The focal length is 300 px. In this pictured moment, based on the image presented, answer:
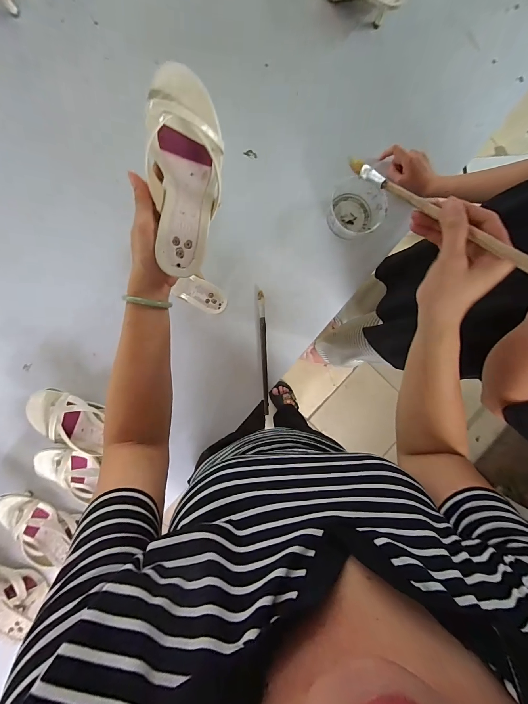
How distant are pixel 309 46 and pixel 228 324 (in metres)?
0.63

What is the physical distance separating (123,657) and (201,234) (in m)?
0.36

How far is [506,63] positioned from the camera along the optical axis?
0.67m

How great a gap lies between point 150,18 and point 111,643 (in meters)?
1.02

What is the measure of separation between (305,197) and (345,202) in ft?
0.30

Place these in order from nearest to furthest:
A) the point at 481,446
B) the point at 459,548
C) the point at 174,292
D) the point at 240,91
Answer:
1. the point at 459,548
2. the point at 174,292
3. the point at 240,91
4. the point at 481,446

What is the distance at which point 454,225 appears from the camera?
0.28 meters

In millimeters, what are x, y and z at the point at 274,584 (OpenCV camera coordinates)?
(7, 157, 202)

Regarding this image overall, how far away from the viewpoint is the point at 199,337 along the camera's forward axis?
64.7cm

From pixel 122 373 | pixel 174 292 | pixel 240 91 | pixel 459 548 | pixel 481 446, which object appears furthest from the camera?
pixel 481 446

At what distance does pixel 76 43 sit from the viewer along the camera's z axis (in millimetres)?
627

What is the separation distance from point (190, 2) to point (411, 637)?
1.06 m

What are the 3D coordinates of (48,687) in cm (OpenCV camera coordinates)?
(-11.4, 17.8, 15.8)

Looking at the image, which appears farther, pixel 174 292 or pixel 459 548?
pixel 174 292

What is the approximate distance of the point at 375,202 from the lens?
2.116 ft

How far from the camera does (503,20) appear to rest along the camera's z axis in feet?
2.18

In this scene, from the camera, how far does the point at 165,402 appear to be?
40.9cm

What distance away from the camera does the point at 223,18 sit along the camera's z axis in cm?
64.9

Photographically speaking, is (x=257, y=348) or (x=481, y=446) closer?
(x=257, y=348)

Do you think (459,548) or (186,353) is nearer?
(459,548)

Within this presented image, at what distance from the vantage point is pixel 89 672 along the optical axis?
163 mm

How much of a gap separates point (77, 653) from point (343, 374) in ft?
4.32

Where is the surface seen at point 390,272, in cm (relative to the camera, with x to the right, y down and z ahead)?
(27.0, -17.0, 63.7)
